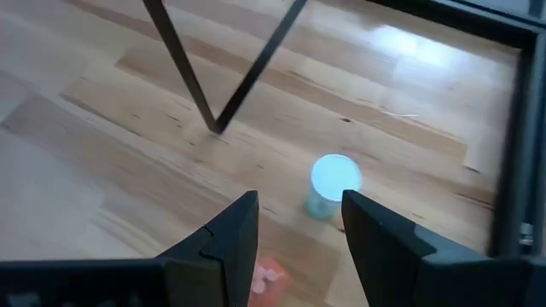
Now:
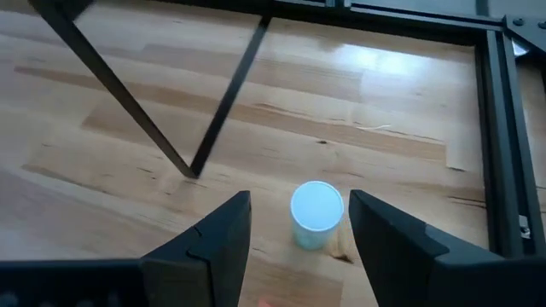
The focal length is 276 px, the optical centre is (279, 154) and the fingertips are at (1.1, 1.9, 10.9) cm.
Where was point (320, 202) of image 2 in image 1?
[339, 174]
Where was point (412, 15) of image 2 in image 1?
[462, 5]
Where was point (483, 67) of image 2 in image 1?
[524, 73]
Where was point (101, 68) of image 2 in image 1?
[161, 15]
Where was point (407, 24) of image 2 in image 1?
[454, 13]
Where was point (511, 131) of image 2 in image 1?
[537, 142]
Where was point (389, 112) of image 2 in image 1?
[417, 102]
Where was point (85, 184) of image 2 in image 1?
[115, 121]
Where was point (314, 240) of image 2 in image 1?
[325, 209]
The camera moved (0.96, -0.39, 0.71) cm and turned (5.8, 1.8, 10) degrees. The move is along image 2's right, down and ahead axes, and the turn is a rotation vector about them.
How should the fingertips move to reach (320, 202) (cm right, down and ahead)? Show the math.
Same point in image 1: (339, 174)
Lens distortion: small
Without the rotation = (339, 174) rotated by (-5.8, -1.8, -10) degrees = (336, 192)
Disparity in x = 336 - 320 = 16 px
Pixels from centre = 336 - 279 = 57 px
Depth = (focal length · move right - pixels from centre · move ahead) / disparity = (276 · 0.96 - 57 · 0.71) / 16 = (264.96 - 40.47) / 16 = 224.49 / 16 = 14.0 cm
Right of the camera = (x - centre x) · depth / focal length = (320 - 279) · 14.0 / 276 = 2.1 cm
Down from the camera = (y - centre y) · depth / focal length = (202 - 154) · 14.0 / 276 = 2.4 cm
From the fingertips = (right, down, depth) - fingertips = (2.1, 2.4, 14.0) - (1.1, 1.9, 10.9) = (1.0, 0.5, 3.1) cm
Between the fingers? no
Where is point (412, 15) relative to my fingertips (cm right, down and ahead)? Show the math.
Same point in image 1: (462, 5)
Lens distortion: small
Without the rotation = (462, 5) rotated by (-5.8, -1.8, -10) degrees = (417, 15)
Disparity in x = 417 - 412 = 5 px, too small to triangulate
Depth by eye ≈ 27.3 cm
Right of the camera ≈ 13.4 cm
Down from the camera ≈ -13.9 cm
From the fingertips = (right, down, depth) - fingertips = (13.4, -13.9, 27.3) - (1.1, 1.9, 10.9) = (12.3, -15.8, 16.4) cm
Between the fingers? no
